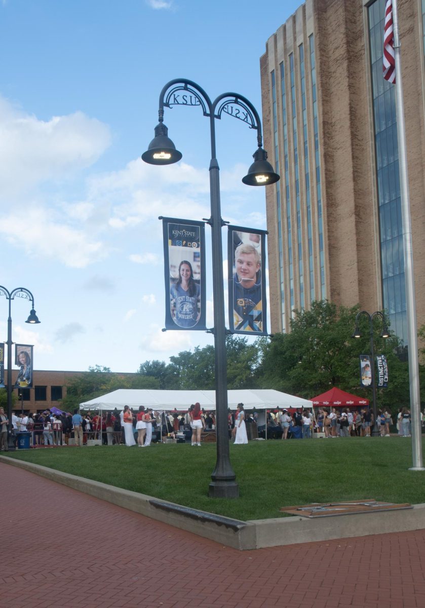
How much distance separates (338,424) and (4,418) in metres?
19.6

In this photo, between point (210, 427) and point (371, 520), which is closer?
point (371, 520)

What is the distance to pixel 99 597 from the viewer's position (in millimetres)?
5719

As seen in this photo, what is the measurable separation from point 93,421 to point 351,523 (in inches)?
1157

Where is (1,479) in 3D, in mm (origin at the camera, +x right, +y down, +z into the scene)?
(-5043, 4201, 15453)

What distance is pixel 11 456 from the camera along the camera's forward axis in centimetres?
2164

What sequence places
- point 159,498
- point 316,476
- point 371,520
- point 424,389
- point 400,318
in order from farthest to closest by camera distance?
point 400,318 > point 424,389 > point 316,476 > point 159,498 > point 371,520

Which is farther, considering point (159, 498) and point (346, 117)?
point (346, 117)

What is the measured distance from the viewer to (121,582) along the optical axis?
20.3ft

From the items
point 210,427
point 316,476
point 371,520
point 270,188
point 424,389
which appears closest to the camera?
point 371,520

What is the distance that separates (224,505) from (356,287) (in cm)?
5566

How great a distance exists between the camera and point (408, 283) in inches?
576

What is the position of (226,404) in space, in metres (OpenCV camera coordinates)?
(0.22, 1.58, 10.20)

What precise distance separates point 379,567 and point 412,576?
458 millimetres

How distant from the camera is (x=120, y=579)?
630 centimetres

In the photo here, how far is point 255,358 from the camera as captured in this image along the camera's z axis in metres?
79.9

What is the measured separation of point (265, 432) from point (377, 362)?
7.09 metres

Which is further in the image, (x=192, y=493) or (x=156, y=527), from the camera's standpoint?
(x=192, y=493)

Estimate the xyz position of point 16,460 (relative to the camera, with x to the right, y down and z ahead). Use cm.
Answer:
(-592, 473, 1950)

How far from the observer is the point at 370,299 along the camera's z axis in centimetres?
6306

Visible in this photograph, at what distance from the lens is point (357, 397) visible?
39.5 m

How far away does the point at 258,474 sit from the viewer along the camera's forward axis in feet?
42.4

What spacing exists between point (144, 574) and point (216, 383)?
385cm
